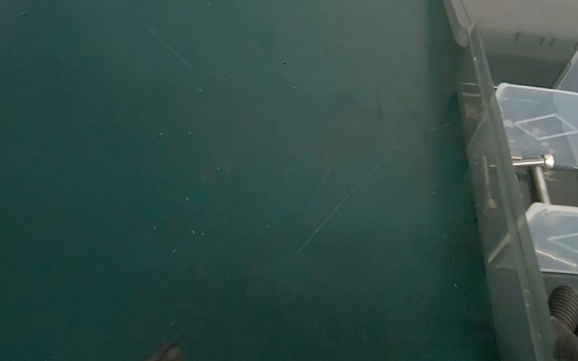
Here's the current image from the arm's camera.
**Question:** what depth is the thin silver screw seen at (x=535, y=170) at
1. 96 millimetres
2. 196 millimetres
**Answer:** 2.

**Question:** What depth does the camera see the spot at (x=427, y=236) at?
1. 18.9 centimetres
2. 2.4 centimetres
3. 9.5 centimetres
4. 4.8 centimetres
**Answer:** 1.

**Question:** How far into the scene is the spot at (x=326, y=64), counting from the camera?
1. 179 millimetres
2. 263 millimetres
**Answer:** 2.

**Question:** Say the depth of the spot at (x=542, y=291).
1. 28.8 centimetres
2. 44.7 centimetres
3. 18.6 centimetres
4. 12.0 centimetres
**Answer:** 4.

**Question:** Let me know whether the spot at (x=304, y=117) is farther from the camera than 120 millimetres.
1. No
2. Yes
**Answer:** 2.

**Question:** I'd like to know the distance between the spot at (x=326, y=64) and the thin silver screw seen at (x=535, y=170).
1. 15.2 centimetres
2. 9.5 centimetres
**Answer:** 1.

